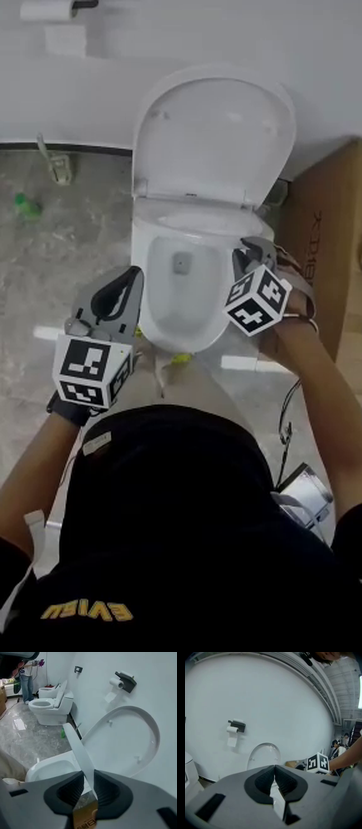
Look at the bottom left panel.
From the camera's point of view, is the bowl at x=52, y=769 more than 30 inches away? (yes/no)

no

Give me the depth of the lid at x=128, y=740.

Looks like 12.2 inches.

For this image, determine the depth of pixel x=31, y=744.

About 33.4 inches from the camera.

What's the camera depth reading for pixel x=135, y=731?

Approximately 11.0 inches.

What's the camera's distance to pixel x=41, y=766?

Estimated at 16.5 inches.

Does the gap between the lens and pixel x=131, y=693 exceed 6 inches? (yes/no)

yes

Are the camera and pixel x=119, y=750 separated by more than 6.6 inches? (yes/no)

yes

What's the range from the camera to pixel x=77, y=721?

Approximately 49.6 inches.

